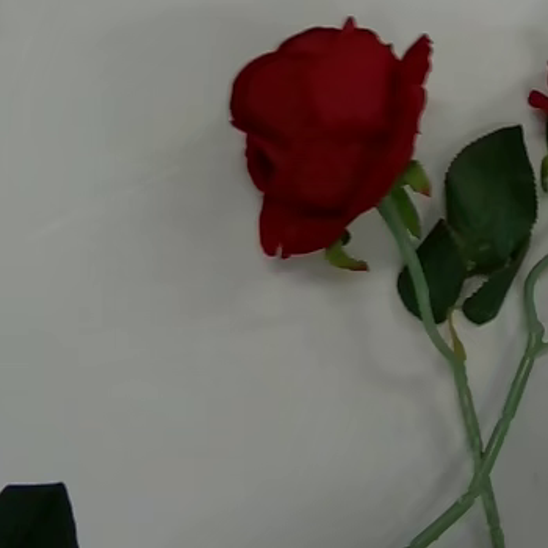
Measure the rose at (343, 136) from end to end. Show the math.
Real size: about 6.9 cm
Edges: (318, 26), (361, 212)
Size in pixels = sqrt((361 - 318)^2 + (212 - 26)^2) = 191 px
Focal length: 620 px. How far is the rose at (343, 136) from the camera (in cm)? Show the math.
Depth = focal length * real size / size in pixels = 620 * 6.9 / 191 = 22.4 cm
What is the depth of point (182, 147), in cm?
25.5
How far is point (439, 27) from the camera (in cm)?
29.5
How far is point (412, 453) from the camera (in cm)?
26.3
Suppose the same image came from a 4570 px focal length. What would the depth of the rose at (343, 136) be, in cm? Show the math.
Depth = focal length * real size / size in pixels = 4570 * 6.9 / 191 = 165.1 cm
